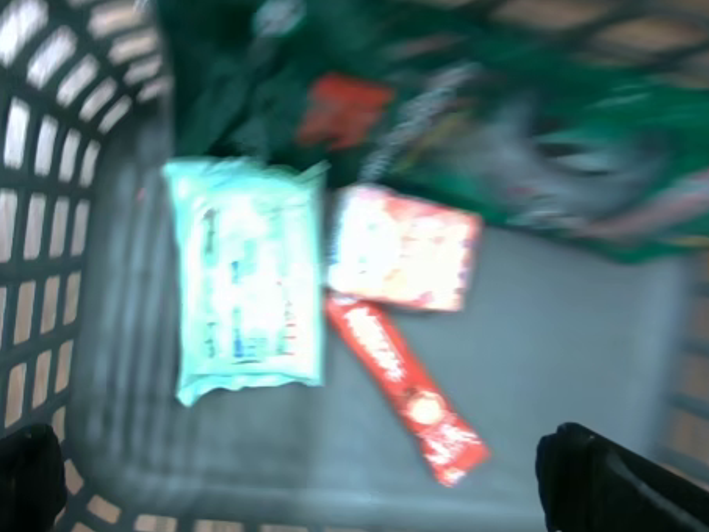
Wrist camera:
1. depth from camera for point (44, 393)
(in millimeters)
Roughly 217 millimeters
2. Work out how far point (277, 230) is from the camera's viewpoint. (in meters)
Roughly 0.256 meters
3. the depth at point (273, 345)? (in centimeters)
Roughly 25.5 centimeters
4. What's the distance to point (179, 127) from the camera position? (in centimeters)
Roughly 23.7 centimeters
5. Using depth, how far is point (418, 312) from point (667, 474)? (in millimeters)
Roughly 225 millimeters
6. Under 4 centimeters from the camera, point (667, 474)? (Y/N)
N
